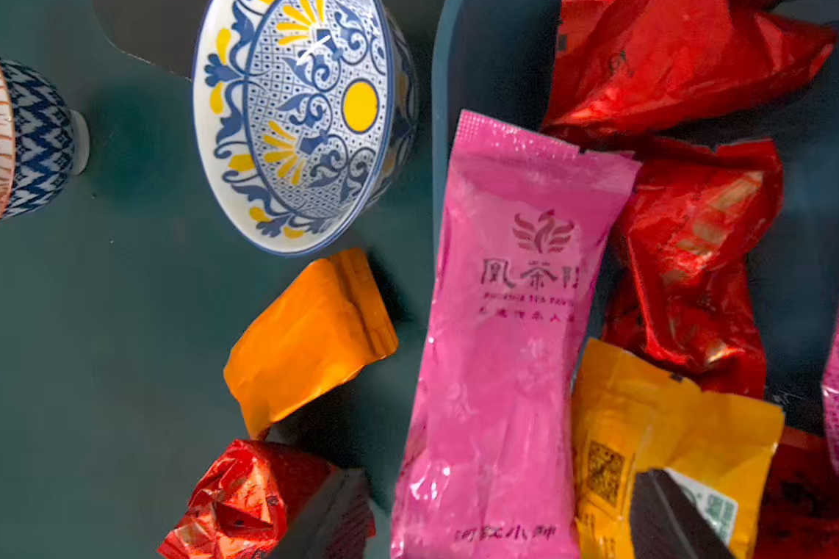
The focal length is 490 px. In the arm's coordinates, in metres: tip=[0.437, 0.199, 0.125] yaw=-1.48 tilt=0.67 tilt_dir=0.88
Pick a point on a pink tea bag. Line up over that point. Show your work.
Pink tea bag: at (515, 330)
Going straight down, the gripper lands at: (549, 437)
Offset right in the picture ≈ -0.009 m
Offset up in the picture ≈ 0.025 m
Picture right, in the arm's axes = (cos(yaw), sin(yaw)) = (cos(-1.48), sin(-1.48)) = (0.091, -0.996)
Picture up, in the arm's axes = (-sin(yaw), cos(yaw)) = (0.996, 0.091)
Move = offset right · picture right + offset up · picture up = -0.009 · (0.091, -0.996) + 0.025 · (0.996, 0.091) = (0.024, 0.011) m
Goal = tip + move = (0.437, 0.199) + (0.024, 0.011) = (0.461, 0.210) m
Distance to move = √(0.024² + 0.011²) = 0.026 m
Lined up already (within 0.02 m)? 0.026 ≥ 0.02, so no
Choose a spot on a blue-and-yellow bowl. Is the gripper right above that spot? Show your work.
Blue-and-yellow bowl: at (303, 92)
Going straight down, the gripper lands at: (549, 437)
Offset right in the picture ≈ -0.144 m
Offset up in the picture ≈ 0.112 m
Picture right, in the arm's axes = (cos(yaw), sin(yaw)) = (cos(-1.48), sin(-1.48)) = (0.091, -0.996)
Picture up, in the arm's axes = (-sin(yaw), cos(yaw)) = (0.996, 0.091)
Move = offset right · picture right + offset up · picture up = -0.144 · (0.091, -0.996) + 0.112 · (0.996, 0.091) = (0.098, 0.154) m
Goal = tip + move = (0.437, 0.199) + (0.098, 0.154) = (0.535, 0.353) m
Distance to move = √(0.098² + 0.154²) = 0.183 m
Lined up (within 0.02 m)? 0.183 ≥ 0.02, so no
